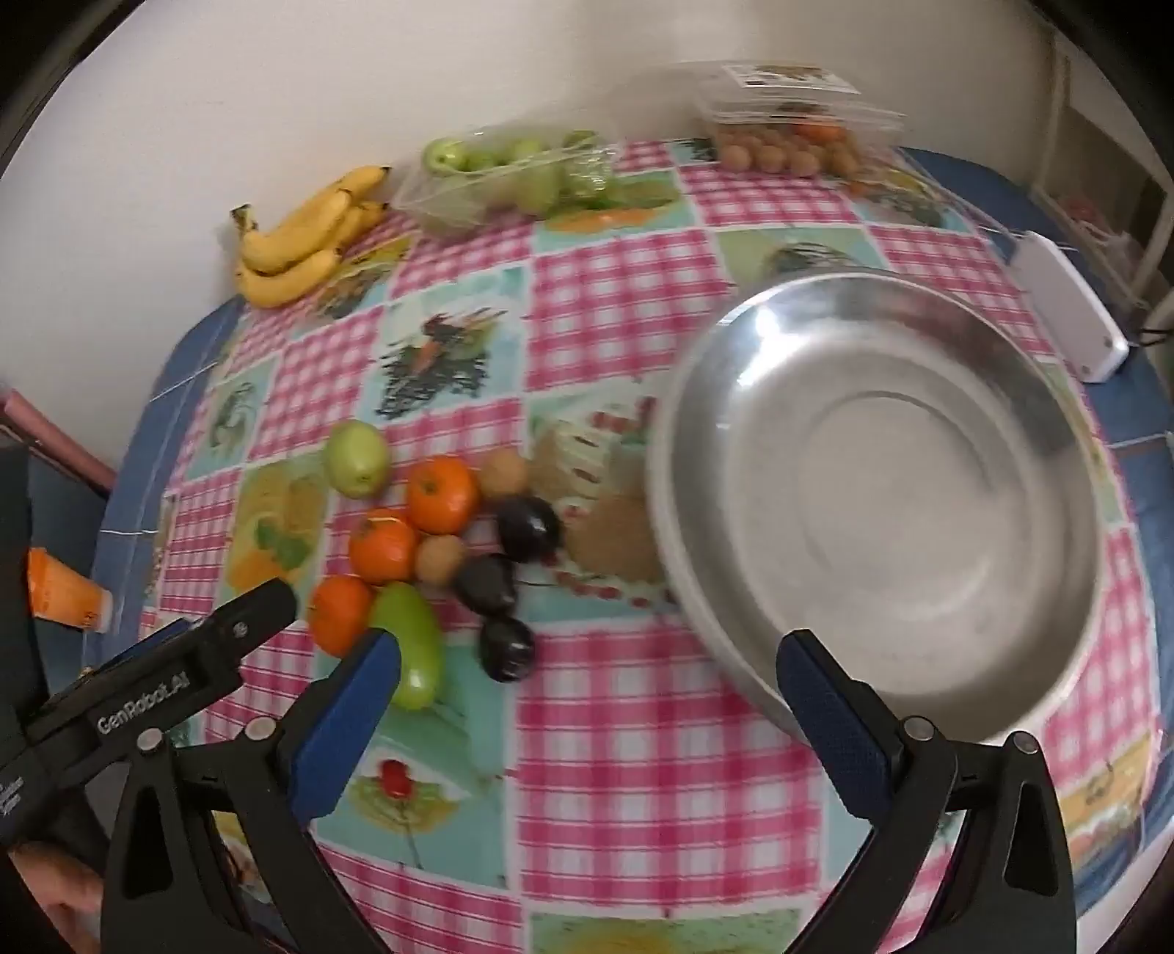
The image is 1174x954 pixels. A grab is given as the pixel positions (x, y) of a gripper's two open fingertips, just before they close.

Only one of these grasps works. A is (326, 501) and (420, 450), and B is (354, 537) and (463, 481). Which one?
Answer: A

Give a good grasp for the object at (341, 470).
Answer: [[338, 514], [401, 426]]

